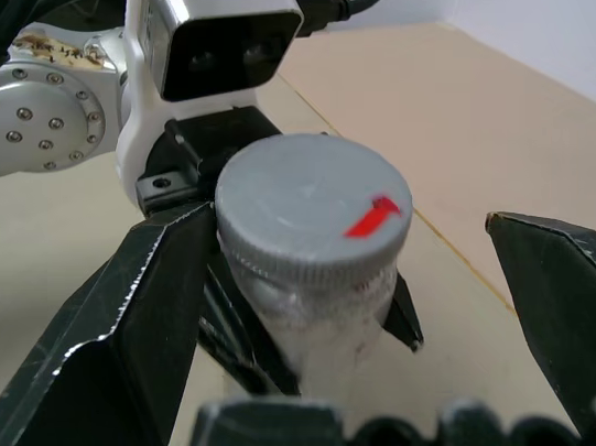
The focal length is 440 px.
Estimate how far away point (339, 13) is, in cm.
15.3
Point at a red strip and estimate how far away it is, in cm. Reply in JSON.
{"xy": [367, 226], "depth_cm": 9.4}
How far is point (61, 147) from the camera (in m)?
0.19
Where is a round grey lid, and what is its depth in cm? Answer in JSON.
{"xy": [315, 209], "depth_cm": 9.7}
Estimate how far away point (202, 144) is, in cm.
14.1
